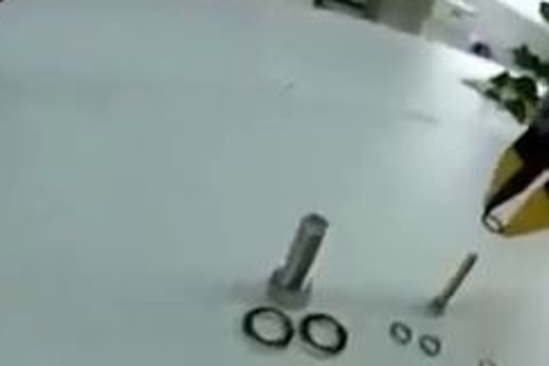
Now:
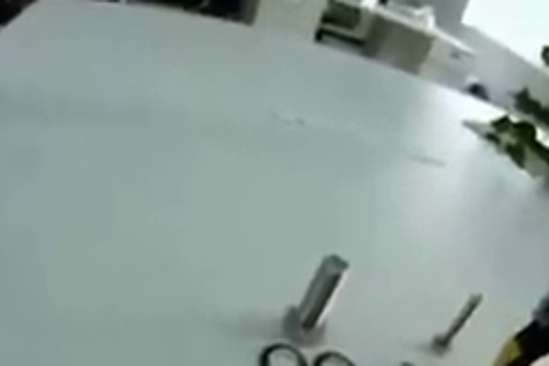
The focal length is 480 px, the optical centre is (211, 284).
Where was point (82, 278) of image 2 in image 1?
[67, 251]
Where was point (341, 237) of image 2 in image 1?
[330, 199]
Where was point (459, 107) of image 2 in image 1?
[458, 66]
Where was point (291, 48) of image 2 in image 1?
[288, 14]
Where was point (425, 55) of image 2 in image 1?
[426, 15]
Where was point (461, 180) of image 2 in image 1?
[458, 138]
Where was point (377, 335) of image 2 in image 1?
[367, 296]
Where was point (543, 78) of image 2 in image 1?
[542, 33]
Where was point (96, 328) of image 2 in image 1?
[80, 299]
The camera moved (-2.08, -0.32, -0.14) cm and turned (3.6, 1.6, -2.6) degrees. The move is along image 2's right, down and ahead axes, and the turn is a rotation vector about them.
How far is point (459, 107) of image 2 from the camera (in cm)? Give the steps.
Match in image 1: (458, 66)
Lens distortion: too large to triangulate
Depth by eye: about 106.8 cm
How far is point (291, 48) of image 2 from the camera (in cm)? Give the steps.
Match in image 1: (288, 14)
Lens distortion: too large to triangulate
Depth by eye: about 100.8 cm
